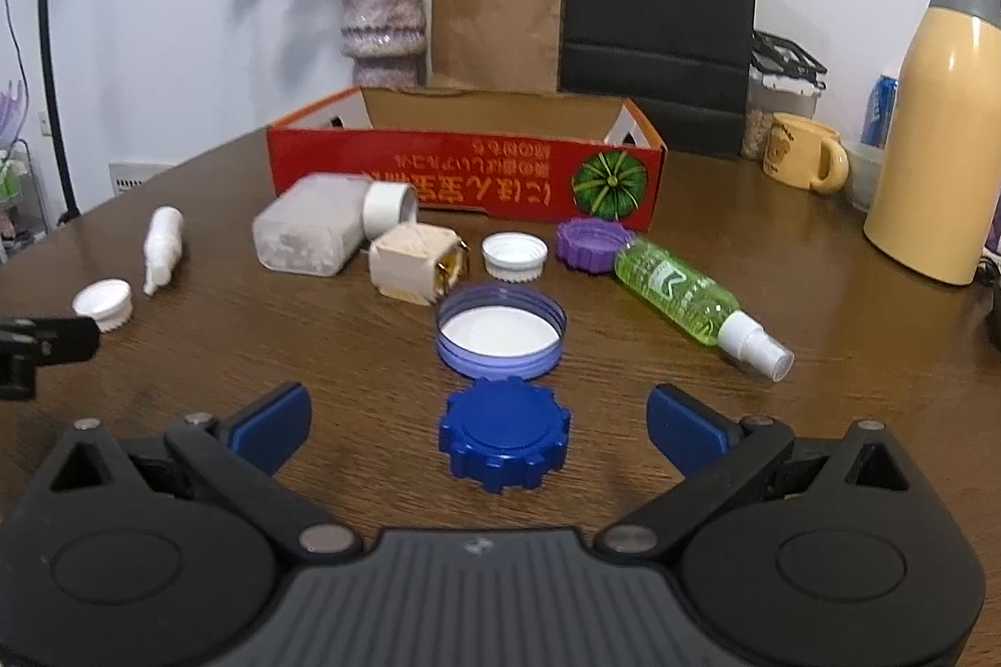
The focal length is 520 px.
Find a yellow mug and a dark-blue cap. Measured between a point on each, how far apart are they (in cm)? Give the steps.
Yellow mug: pixel (805, 153), depth ≈ 53.3 cm
Dark-blue cap: pixel (504, 433), depth ≈ 19.4 cm
Difference in the image plane ≈ 43.6 cm
Depth difference = 53.3 - 19.4 = 33.9 cm
Total distance = √(difference in the image plane² + depth difference²) = √(43.6² + 33.9²) = 55.2 cm
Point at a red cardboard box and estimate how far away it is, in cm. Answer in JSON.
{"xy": [535, 157], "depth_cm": 38.8}
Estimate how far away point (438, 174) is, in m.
0.406
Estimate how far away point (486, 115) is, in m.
0.604
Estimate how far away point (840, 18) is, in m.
0.594
